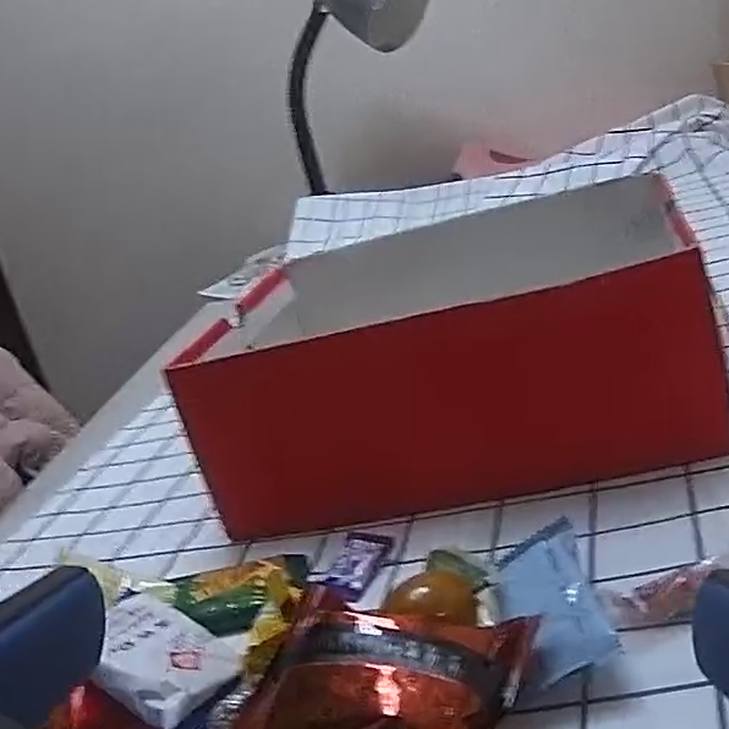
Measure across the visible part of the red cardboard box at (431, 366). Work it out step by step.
True span ≈ 27.4 cm
Endpoints: (183, 418), (715, 307)
Span in pixels = √((715 − 183)² + (418 − 307)²) = 543 px
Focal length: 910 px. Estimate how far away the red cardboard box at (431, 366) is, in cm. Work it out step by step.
Distance = focal length × true span ÷ span in pixels = 910 × 27.4 ÷ 543 = 45.9 cm
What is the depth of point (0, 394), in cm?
131.6
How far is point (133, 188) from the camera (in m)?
1.47
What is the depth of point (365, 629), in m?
0.28
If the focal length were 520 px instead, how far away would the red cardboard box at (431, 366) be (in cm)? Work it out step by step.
Distance = focal length × true span ÷ span in pixels = 520 × 27.4 ÷ 543 = 26.2 cm
